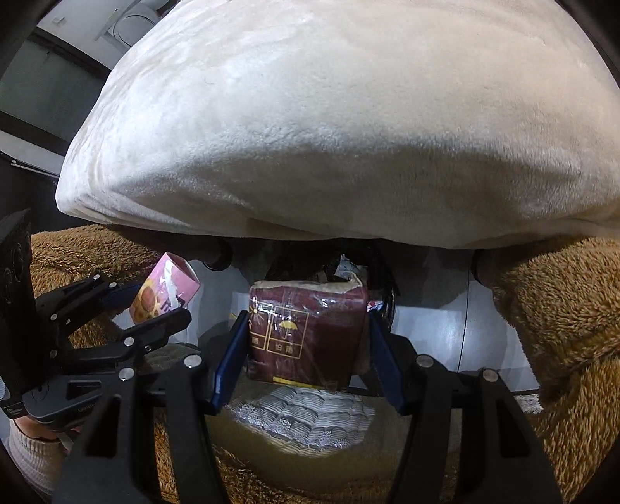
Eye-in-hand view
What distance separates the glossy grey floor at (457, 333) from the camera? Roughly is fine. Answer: About 431 mm
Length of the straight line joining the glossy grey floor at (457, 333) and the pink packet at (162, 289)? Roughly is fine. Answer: About 541 mm
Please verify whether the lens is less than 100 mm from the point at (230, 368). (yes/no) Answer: Yes
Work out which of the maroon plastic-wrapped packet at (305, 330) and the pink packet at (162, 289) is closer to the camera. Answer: The maroon plastic-wrapped packet
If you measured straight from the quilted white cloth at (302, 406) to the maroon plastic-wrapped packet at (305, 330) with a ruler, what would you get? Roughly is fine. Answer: About 322 mm
